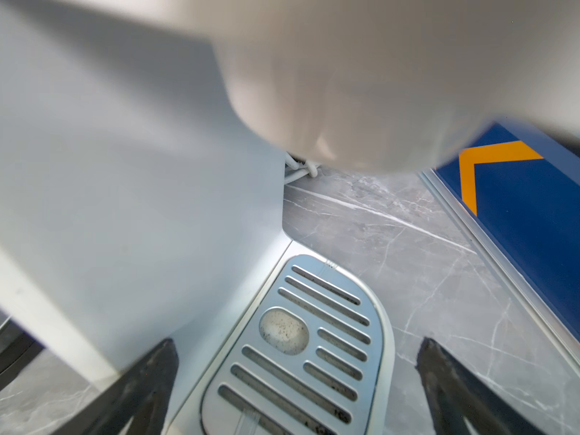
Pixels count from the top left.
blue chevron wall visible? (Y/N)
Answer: Y.
